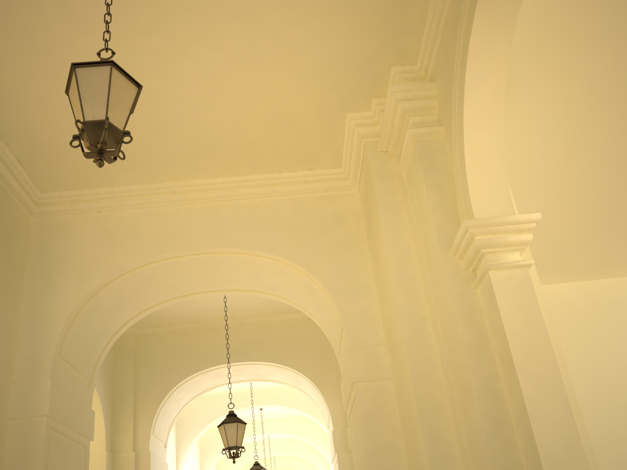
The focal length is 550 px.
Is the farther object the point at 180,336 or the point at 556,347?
the point at 180,336

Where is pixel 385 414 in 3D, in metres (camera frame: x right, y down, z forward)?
(0.84, 2.08, 6.15)

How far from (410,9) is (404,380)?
3772mm

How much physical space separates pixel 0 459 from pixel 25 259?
258cm

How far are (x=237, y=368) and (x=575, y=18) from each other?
27.7ft

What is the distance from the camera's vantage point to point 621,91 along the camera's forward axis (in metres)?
7.36

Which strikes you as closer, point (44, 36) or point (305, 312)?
point (44, 36)

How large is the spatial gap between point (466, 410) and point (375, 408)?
5.37 ft

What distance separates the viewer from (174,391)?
1095 centimetres

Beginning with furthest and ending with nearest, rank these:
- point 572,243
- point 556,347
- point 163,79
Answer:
point 572,243
point 163,79
point 556,347

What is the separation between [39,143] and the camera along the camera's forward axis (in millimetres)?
6800

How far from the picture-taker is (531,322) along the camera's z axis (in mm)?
4509

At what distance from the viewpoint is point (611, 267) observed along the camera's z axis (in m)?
11.8

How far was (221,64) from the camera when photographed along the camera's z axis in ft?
20.2

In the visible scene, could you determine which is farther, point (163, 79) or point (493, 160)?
point (163, 79)

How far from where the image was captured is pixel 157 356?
11.2m

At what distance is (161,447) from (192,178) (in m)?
6.38

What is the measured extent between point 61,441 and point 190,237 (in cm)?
302

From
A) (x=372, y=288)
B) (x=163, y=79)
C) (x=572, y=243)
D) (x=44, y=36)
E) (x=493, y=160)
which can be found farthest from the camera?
(x=572, y=243)

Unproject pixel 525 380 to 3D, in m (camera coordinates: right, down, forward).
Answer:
(1.68, 1.15, 4.23)

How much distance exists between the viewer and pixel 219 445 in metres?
18.7

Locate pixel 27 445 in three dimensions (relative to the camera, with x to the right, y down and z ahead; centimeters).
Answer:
(-323, 236, 591)

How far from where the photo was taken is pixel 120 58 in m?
5.97
